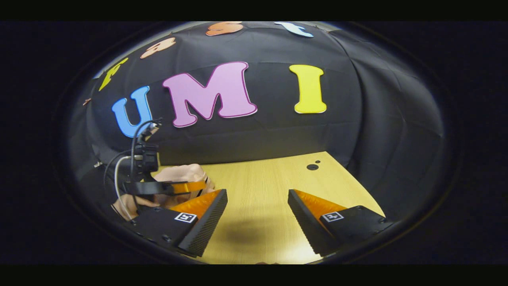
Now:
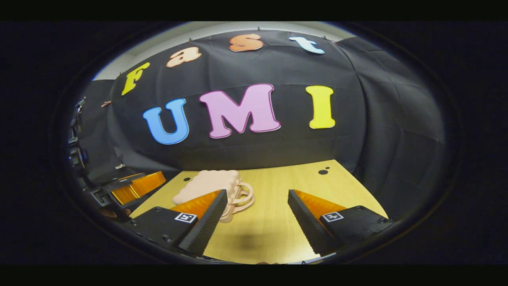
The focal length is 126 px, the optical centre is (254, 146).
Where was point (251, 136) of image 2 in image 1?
[221, 124]
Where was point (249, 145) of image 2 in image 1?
[220, 134]
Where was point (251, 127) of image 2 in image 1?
[220, 112]
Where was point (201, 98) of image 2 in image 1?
[164, 83]
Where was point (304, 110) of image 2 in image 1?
[288, 91]
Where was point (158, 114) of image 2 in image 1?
[124, 106]
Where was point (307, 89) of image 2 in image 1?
[291, 67]
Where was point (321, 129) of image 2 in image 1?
[309, 114]
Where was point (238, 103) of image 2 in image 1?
[204, 84]
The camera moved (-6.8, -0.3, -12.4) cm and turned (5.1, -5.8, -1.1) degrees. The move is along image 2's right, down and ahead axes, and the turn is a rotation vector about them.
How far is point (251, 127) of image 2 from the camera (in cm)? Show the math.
In image 1: (220, 112)
Lens distortion: too large to triangulate
Depth: about 62.2 cm
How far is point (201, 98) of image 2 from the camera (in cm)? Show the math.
In image 1: (164, 83)
Lens distortion: too large to triangulate
Depth: about 57.0 cm
